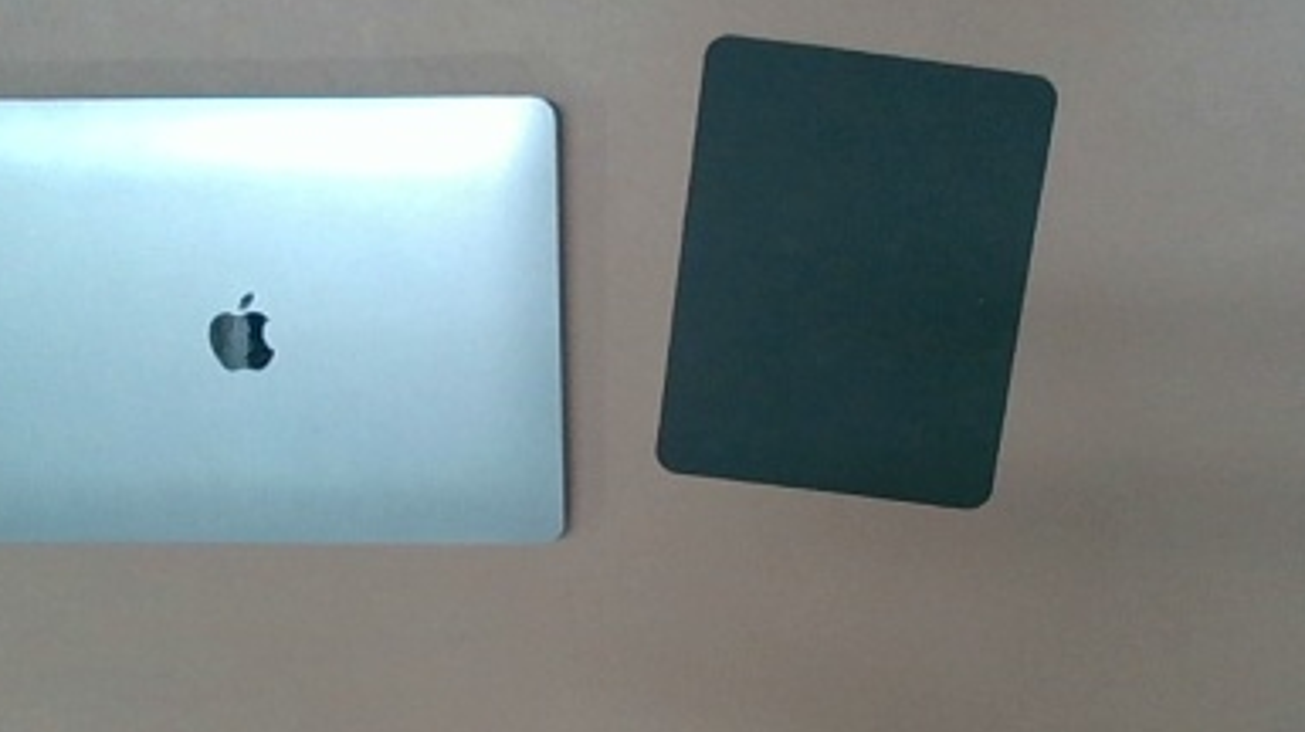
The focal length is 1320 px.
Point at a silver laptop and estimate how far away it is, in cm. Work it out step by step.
Pixel: (252, 320)
Edges: (232, 99), (232, 540)
Size in the image = 540 − 99 = 441 px
Real size ≈ 21.0 cm
Depth = focal length × real size ÷ size in the image = 1320 × 21.0 ÷ 441 = 62.9 cm
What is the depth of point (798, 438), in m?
0.636
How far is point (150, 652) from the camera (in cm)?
65.2
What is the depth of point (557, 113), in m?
0.608
